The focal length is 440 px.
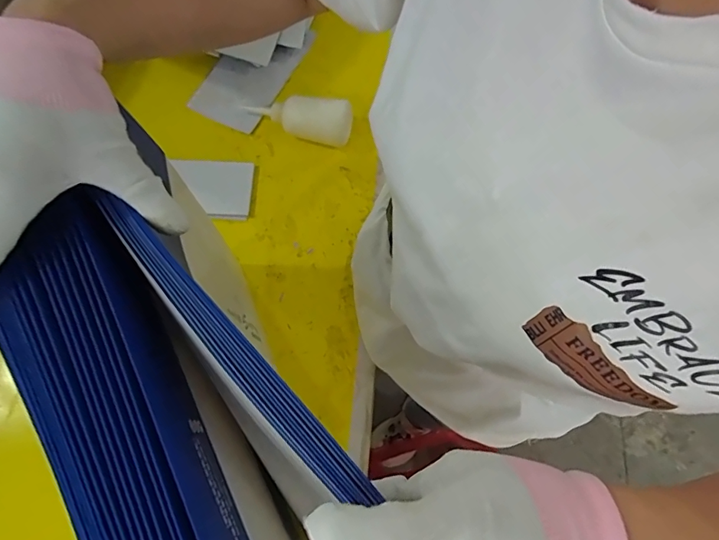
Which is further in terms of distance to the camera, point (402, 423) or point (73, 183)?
point (402, 423)

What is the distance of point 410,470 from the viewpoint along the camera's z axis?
1.125 metres

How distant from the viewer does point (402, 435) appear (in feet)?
3.878

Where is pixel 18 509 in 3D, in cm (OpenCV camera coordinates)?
(-39.4, 27.7, 51.1)

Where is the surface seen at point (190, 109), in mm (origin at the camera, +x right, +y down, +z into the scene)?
(-255, -243, 667)

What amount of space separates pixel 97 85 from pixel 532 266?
0.236 m

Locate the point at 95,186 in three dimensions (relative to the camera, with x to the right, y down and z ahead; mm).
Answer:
(-139, -44, 233)

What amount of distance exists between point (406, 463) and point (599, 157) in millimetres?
1096

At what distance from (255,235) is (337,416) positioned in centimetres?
26.5

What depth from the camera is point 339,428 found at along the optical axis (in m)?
0.540

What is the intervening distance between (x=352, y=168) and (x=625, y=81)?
0.509 meters

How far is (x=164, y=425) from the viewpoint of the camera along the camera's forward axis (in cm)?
31.6

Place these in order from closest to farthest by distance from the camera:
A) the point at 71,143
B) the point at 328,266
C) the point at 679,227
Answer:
the point at 679,227, the point at 71,143, the point at 328,266

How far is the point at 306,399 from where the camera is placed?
1.788 feet

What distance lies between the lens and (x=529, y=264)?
21.1cm

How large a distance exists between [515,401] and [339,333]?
0.243 metres

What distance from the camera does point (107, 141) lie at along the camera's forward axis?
22.5cm

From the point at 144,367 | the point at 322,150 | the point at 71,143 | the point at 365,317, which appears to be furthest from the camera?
the point at 322,150

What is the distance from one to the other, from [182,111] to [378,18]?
47.2cm

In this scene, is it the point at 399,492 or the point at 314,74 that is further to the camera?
the point at 314,74

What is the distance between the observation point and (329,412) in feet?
1.787

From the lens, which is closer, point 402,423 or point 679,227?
point 679,227

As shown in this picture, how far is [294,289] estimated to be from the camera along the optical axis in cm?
59.1
